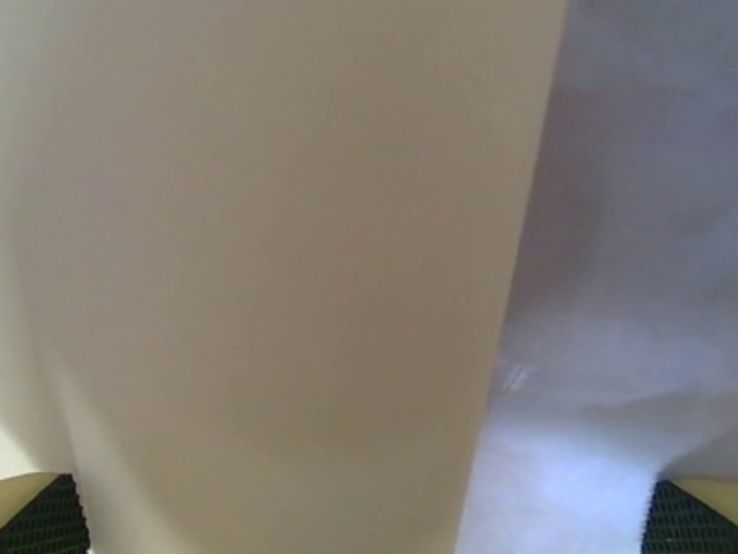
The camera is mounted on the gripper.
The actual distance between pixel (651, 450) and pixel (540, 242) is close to 30 mm.
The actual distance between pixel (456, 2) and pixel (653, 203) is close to 29 mm.
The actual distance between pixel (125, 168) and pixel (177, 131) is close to 9 mm.
